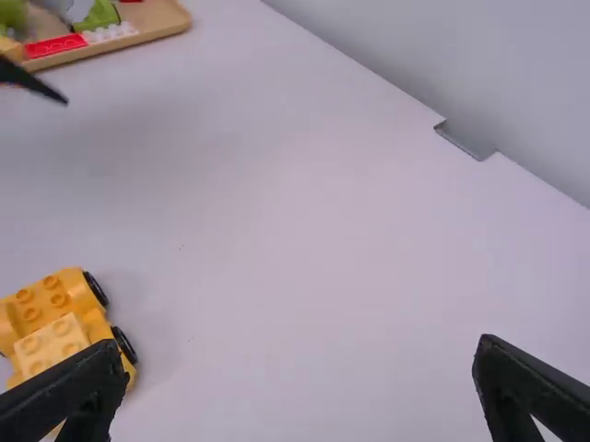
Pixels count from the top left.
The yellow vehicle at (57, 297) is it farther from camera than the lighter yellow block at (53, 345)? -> yes
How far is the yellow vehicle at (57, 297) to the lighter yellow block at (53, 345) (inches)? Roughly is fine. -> 2 in
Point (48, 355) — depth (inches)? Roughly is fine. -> 8 in
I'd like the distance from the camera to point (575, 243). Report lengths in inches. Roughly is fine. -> 12 in
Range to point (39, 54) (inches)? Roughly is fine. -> 16 in
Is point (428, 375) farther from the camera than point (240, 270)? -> no
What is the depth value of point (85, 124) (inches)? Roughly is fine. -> 14 in
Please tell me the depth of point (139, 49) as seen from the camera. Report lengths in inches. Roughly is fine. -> 18 in
